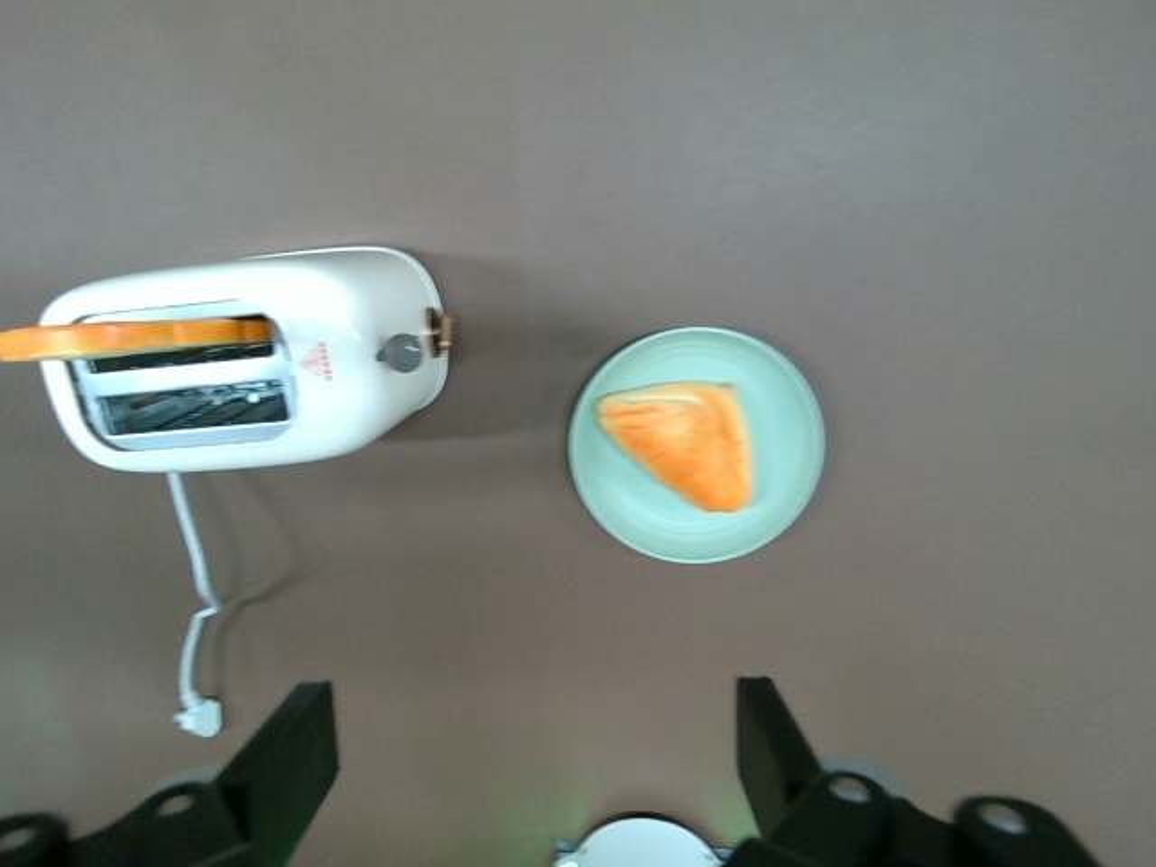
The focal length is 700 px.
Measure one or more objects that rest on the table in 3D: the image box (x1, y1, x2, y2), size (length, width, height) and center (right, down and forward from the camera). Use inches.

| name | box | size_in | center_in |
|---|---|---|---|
| light green plate | [569, 327, 825, 564] | [7.9, 7.7, 0.6] | [3.8, 0.5, 22.7] |

